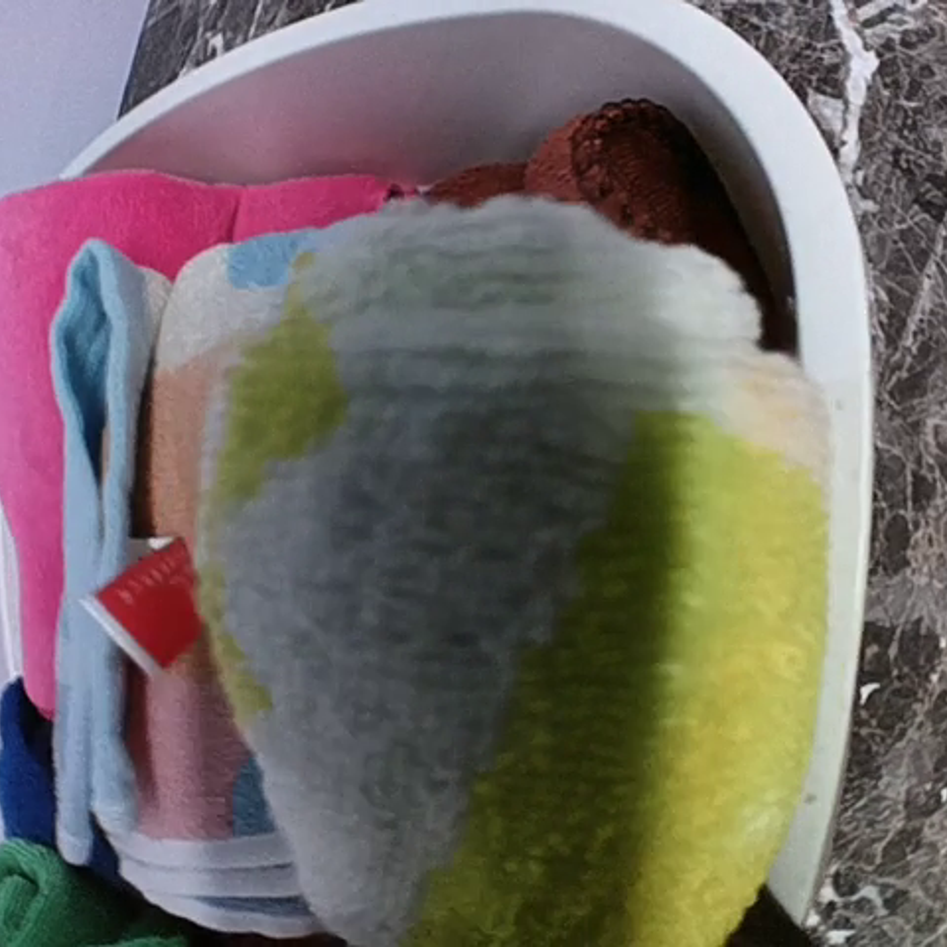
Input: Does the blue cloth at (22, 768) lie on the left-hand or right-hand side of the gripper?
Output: Looks like left.
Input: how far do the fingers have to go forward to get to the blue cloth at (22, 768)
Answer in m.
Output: Approximately 0.028 meters.
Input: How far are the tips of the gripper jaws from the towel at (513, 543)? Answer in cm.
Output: The gap is 6.0 centimeters.
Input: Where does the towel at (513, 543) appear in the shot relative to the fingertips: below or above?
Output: In the shot, the towel at (513, 543) is above the fingertips.
